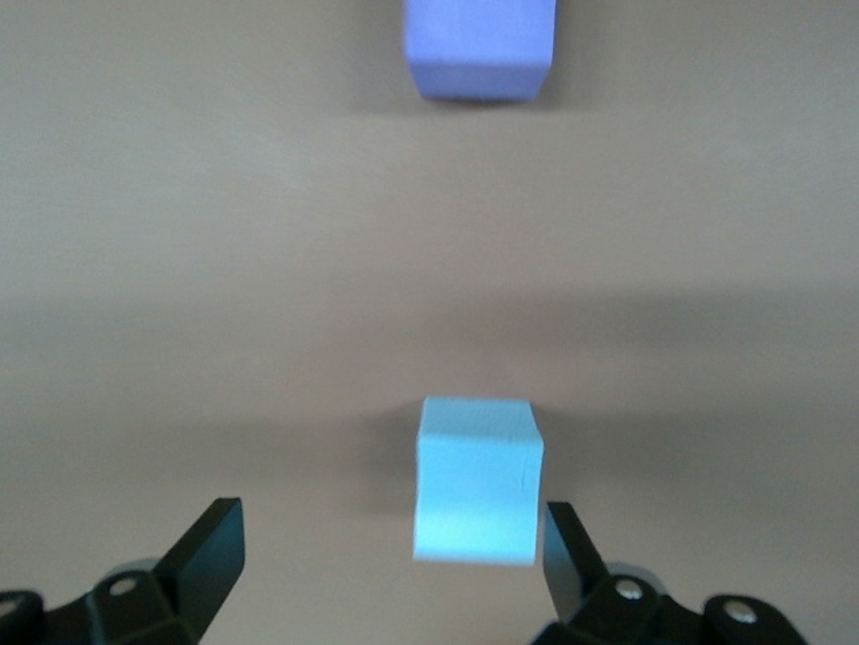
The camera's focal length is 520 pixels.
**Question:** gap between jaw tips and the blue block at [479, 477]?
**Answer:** approx. 3.2 in

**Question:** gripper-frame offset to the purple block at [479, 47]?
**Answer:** 1.2 in right / 6.5 in up / 2.6 in forward

